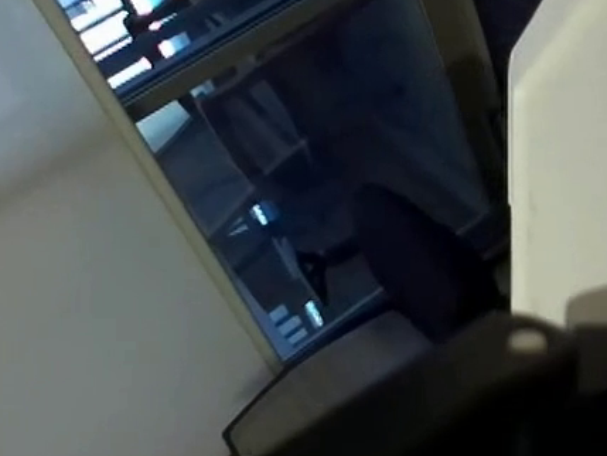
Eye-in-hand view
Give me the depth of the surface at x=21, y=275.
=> 2.19 m
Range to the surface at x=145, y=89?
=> 2.47 m
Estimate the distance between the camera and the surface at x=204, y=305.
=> 2.39 m
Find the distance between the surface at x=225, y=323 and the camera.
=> 2.42 m
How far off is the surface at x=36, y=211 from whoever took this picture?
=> 2.16 m
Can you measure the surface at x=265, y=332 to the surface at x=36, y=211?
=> 0.60 m
